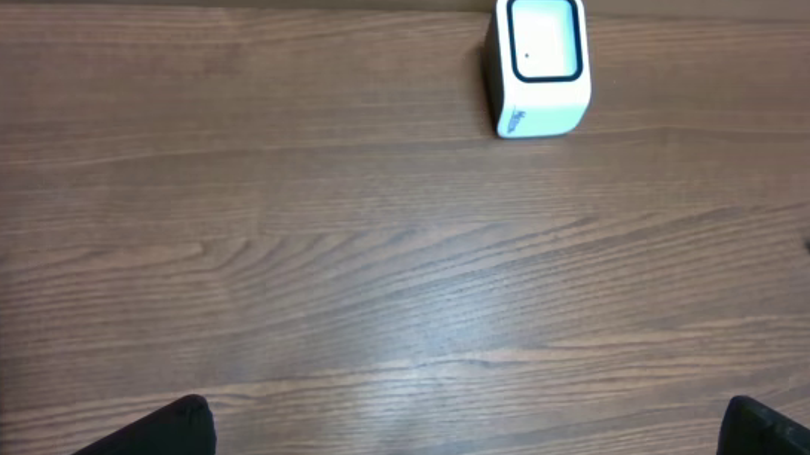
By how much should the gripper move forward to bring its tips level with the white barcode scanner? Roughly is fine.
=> 421mm or so.
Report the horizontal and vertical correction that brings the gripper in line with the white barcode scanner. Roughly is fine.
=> Slide 73mm to the right and 52mm up.
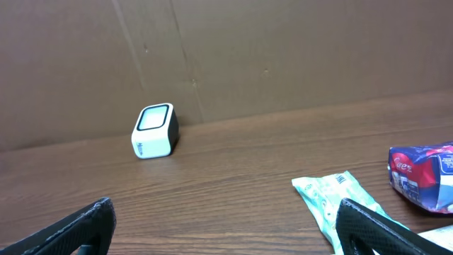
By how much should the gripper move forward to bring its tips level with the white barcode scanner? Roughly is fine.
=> 384mm or so.
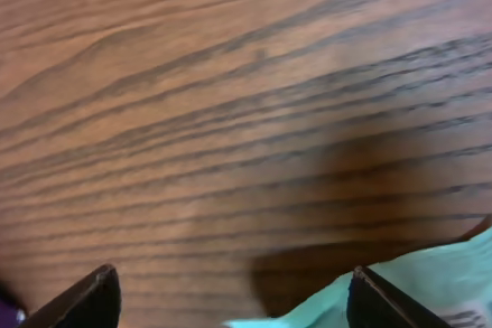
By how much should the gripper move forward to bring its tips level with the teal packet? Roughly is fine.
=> 9mm or so.
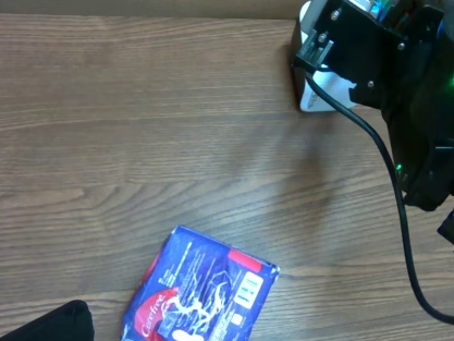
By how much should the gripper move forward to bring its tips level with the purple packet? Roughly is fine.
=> 185mm or so.
